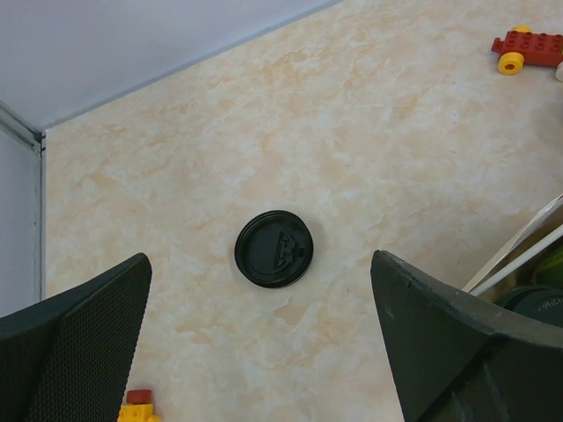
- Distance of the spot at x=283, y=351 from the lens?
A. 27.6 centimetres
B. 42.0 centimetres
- B.
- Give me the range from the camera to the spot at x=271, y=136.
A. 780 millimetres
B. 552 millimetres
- B.
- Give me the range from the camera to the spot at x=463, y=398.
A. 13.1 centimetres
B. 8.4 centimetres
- B.
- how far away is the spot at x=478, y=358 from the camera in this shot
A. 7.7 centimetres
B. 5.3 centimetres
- A.
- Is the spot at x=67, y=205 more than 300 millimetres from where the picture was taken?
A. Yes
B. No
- A.
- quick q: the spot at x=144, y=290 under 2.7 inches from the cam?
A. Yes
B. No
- B.
